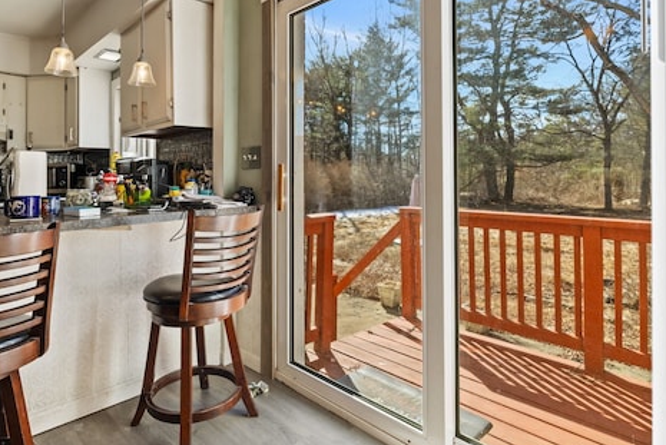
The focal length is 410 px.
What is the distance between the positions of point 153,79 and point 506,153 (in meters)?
2.01

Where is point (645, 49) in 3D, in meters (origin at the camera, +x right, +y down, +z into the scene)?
(0.83, -0.47, 1.14)

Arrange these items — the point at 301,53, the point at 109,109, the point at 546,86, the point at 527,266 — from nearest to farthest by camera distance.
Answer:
the point at 546,86 → the point at 527,266 → the point at 301,53 → the point at 109,109

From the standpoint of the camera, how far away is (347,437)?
188 centimetres

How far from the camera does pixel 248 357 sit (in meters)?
2.51

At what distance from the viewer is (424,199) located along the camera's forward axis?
163 cm

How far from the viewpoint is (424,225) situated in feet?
5.36

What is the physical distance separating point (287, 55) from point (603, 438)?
2149mm

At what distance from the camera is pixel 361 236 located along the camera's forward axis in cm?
207

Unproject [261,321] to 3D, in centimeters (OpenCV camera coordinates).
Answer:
(-43, 57, 242)

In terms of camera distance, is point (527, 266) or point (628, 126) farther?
point (527, 266)

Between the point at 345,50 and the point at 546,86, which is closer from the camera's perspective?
the point at 546,86

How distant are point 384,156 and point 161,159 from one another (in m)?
2.06

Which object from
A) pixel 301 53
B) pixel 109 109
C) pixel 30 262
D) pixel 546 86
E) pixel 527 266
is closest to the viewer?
pixel 30 262

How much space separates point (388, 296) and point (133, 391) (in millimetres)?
1383

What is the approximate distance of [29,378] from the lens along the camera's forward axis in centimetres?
173

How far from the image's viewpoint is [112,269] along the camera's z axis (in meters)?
1.96

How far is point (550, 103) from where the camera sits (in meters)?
1.49

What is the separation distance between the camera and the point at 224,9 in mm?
2370

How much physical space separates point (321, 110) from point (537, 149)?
105 centimetres

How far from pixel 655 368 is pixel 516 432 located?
794mm

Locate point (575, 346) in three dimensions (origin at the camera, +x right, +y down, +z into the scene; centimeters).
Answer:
(94, 48, 175)

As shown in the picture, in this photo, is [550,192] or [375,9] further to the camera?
[375,9]
